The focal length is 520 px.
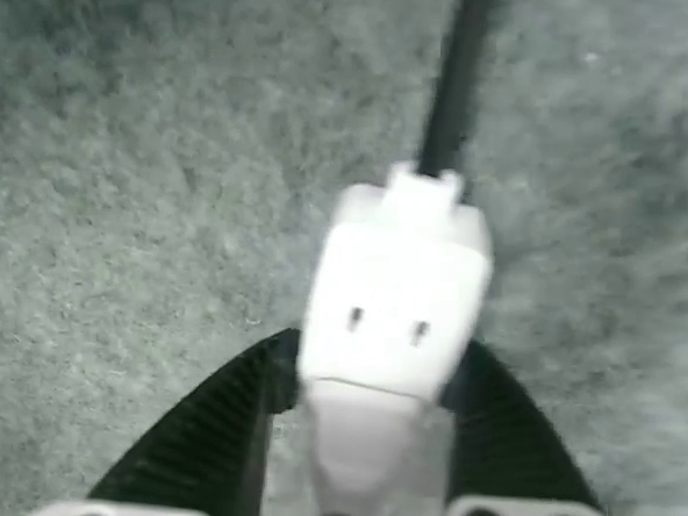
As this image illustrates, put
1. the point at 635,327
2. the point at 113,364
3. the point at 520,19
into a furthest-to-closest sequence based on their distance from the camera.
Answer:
the point at 113,364 > the point at 635,327 > the point at 520,19

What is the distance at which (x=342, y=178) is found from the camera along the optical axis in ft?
0.340

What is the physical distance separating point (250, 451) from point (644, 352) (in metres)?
0.082

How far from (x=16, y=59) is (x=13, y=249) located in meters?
0.049

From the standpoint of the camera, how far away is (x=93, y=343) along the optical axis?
0.475 ft

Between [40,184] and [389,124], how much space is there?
81 millimetres

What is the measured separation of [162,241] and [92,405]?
0.069 meters

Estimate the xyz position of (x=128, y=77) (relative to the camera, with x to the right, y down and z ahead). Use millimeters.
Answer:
(-42, -35, 103)

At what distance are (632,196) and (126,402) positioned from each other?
0.141 meters

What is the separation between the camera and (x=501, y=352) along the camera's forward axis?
0.117m

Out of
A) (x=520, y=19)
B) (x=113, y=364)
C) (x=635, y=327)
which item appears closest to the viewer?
(x=520, y=19)

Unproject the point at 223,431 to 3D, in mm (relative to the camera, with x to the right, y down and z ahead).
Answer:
(-22, 31, 95)

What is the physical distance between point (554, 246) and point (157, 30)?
3.33 inches

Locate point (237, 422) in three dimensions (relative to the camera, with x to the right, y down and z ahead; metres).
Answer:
(-0.020, 0.030, 0.097)

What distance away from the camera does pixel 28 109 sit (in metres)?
0.112

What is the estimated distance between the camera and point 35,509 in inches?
7.84

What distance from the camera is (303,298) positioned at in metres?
0.121

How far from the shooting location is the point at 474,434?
0.298ft

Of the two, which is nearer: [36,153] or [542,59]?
[542,59]

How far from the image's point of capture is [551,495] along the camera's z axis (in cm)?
7.7

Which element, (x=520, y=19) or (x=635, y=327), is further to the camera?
(x=635, y=327)

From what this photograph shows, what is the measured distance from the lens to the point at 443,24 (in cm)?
8.6

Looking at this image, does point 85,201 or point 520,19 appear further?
point 85,201
